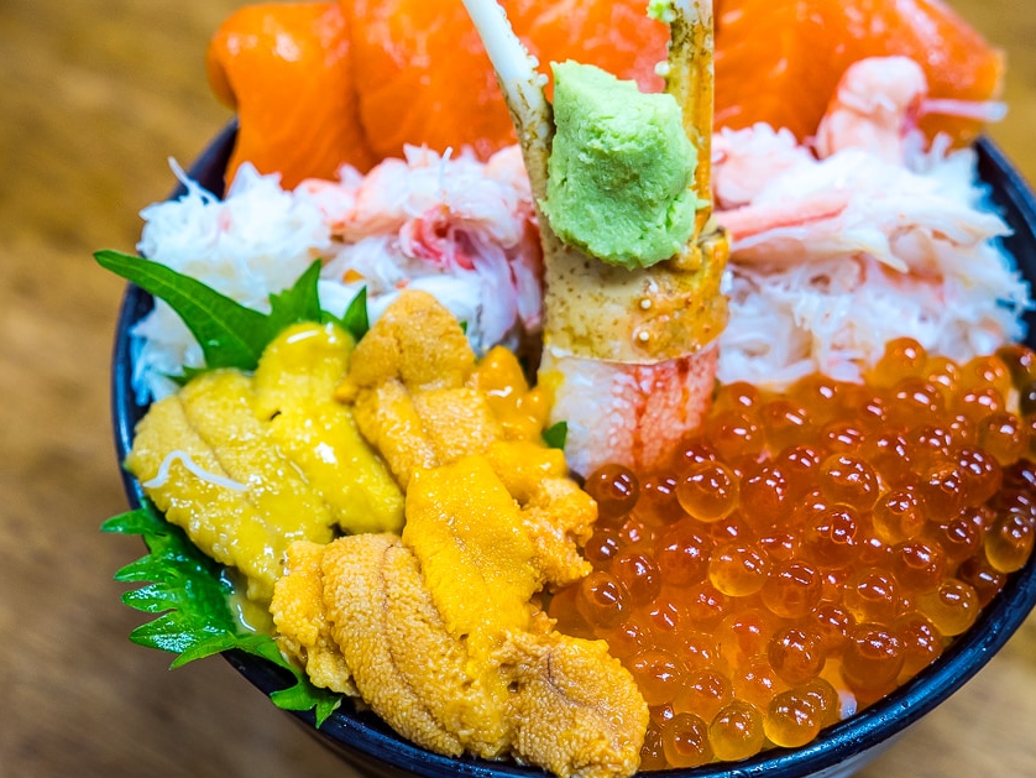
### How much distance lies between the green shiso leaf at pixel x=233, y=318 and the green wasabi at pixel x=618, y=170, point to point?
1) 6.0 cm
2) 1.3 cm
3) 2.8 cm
1) 6.0 cm

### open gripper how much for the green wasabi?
2.2 cm.

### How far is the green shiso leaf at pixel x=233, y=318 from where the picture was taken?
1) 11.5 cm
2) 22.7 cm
2) 22.7 cm

